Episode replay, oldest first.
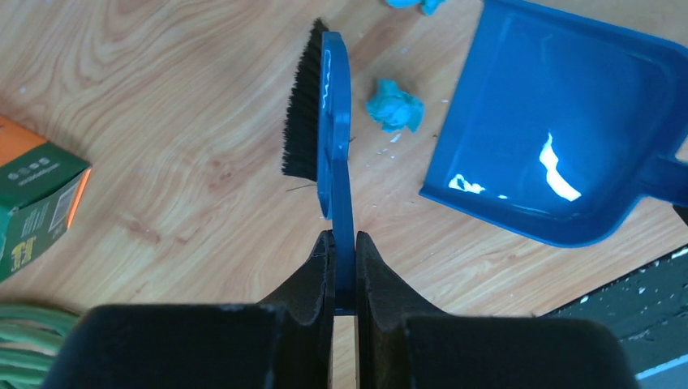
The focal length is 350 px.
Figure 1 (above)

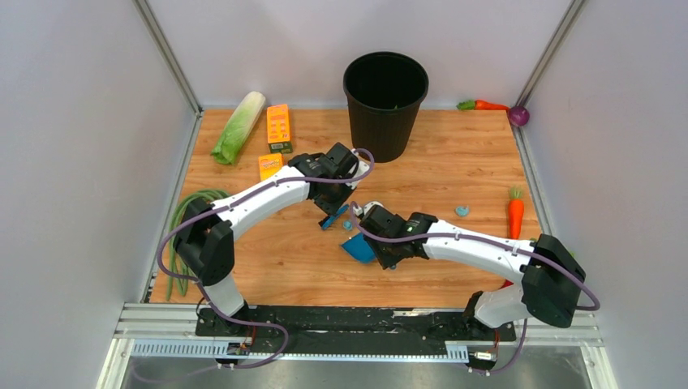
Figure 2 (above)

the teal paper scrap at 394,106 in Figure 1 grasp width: 3.3 centimetres
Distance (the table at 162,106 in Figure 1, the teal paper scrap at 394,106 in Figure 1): 15.0 centimetres
